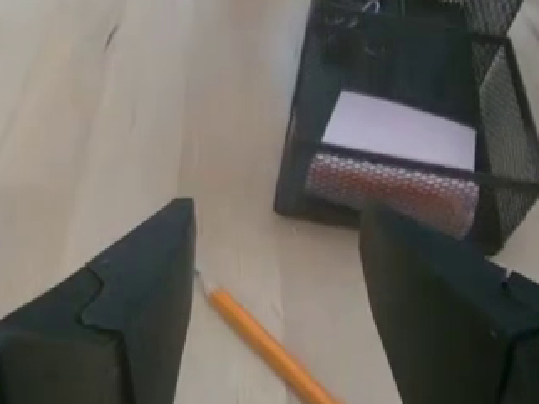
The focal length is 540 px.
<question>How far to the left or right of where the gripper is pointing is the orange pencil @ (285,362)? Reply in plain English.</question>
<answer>For the orange pencil @ (285,362): 11 mm right.</answer>
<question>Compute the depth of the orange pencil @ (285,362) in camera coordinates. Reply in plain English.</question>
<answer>Looks like 204 mm.</answer>
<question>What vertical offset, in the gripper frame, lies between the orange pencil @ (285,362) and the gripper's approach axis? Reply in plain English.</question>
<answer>Just 93 mm down.</answer>
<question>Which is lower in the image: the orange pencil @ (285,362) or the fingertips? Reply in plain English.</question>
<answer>In the image, the orange pencil @ (285,362) appears lower than the fingertips.</answer>
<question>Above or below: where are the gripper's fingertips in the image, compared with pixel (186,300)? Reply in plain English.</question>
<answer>The gripper's fingertips appear above pixel (186,300) in the image.</answer>
